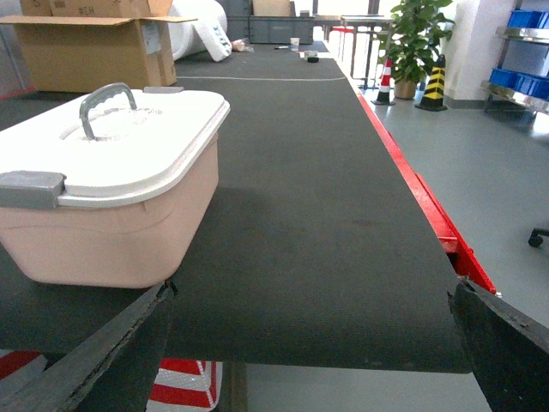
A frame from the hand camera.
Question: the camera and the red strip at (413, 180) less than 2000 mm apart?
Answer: yes

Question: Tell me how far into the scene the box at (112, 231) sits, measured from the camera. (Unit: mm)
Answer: 337

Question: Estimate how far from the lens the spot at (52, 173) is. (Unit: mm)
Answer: 307

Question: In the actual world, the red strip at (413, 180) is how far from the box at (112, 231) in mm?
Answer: 550

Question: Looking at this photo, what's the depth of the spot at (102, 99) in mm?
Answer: 405

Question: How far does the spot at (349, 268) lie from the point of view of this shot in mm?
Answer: 445

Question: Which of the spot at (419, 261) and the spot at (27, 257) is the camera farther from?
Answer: spot at (419, 261)

